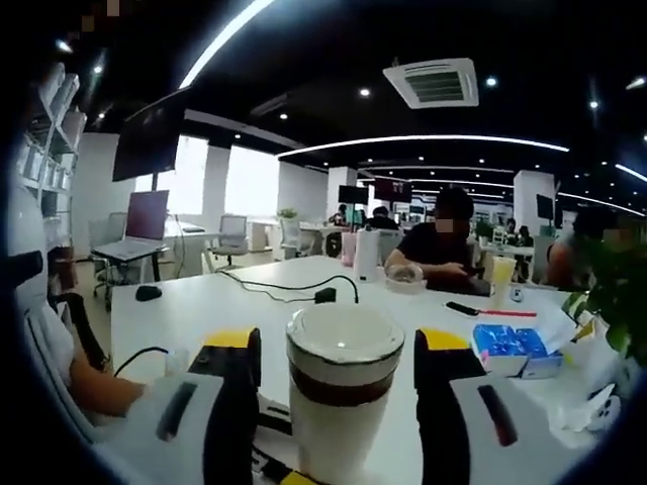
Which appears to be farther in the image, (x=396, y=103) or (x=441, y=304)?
(x=396, y=103)

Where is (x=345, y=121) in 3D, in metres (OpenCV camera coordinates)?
(0.203, -2.303, 3.895)

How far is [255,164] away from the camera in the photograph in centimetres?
515.5

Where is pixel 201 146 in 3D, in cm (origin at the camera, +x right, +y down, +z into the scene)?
(-301.6, -201.3, 381.7)

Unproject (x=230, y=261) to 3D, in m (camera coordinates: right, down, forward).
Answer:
(-1.569, 0.394, 2.923)

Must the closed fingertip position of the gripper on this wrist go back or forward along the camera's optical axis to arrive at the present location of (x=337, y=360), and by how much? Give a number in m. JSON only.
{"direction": "back", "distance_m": 0.050}

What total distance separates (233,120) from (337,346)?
481.0 cm

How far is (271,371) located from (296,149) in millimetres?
5705

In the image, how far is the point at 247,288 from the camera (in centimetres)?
69.1

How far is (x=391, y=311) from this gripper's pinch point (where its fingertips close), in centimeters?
52.1

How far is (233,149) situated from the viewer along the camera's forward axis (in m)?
4.550

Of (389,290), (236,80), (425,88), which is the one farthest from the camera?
(236,80)

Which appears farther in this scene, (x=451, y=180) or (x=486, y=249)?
(x=451, y=180)

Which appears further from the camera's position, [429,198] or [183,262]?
[429,198]

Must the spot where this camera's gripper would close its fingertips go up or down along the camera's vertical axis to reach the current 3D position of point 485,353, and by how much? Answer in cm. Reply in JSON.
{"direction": "down", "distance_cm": 16.4}

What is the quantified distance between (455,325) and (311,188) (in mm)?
6215

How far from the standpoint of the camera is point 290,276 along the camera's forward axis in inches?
35.25

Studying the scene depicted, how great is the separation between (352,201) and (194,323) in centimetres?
387.7

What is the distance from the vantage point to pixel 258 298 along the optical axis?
2.050 ft

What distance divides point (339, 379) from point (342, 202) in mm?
4116

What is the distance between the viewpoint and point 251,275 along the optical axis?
845 mm

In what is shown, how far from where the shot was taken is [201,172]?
12.840 feet

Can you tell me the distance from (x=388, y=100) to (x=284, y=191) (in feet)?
12.477

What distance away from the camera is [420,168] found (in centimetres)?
534.8

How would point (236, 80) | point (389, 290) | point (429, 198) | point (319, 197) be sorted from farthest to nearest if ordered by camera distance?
point (319, 197) > point (429, 198) > point (236, 80) > point (389, 290)

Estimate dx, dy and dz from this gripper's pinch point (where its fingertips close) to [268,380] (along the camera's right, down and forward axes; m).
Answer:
(-0.124, 0.189, 0.156)

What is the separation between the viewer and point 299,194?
6.098 meters
